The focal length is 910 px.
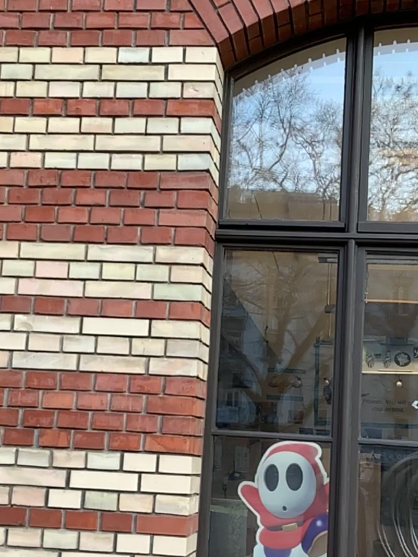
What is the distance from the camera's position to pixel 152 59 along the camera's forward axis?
139 inches

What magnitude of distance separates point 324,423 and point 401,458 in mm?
317

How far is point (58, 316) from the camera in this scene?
3.40m

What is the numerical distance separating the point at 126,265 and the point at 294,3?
1.19 metres

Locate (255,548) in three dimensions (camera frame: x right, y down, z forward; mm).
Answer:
(182, 1057, 3541)

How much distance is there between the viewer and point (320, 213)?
3595mm

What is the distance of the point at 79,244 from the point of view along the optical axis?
344 centimetres

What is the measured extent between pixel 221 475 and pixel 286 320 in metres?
0.66

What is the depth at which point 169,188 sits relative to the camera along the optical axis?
3.42m

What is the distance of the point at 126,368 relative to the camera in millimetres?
3327

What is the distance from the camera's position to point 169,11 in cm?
357

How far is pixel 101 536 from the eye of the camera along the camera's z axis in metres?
3.23

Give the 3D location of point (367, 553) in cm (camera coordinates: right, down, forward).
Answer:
(59, 103, 338)

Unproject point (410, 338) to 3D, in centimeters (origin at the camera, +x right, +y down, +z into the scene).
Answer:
(78, 23, 349)

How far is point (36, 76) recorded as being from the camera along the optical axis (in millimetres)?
3590
